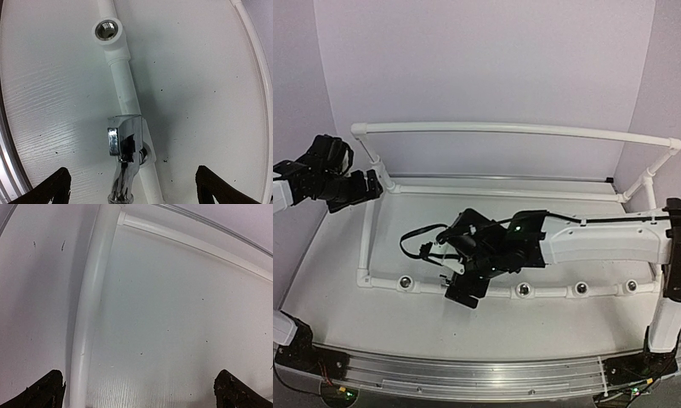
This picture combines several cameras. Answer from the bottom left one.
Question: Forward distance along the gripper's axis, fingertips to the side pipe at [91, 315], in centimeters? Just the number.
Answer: 10

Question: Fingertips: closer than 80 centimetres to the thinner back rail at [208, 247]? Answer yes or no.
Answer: yes

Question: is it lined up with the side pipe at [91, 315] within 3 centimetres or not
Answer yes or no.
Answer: no

